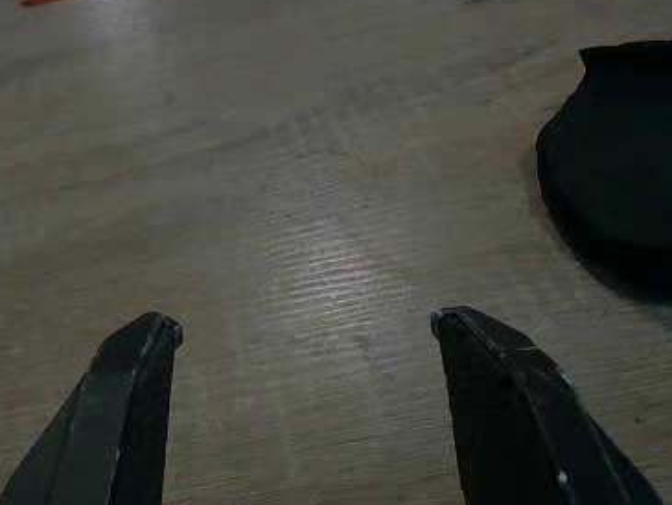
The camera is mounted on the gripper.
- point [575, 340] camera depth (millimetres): 214
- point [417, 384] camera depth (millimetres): 209
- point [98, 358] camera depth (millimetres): 90
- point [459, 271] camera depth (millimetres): 235
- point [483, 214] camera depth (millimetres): 252
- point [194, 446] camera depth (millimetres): 201
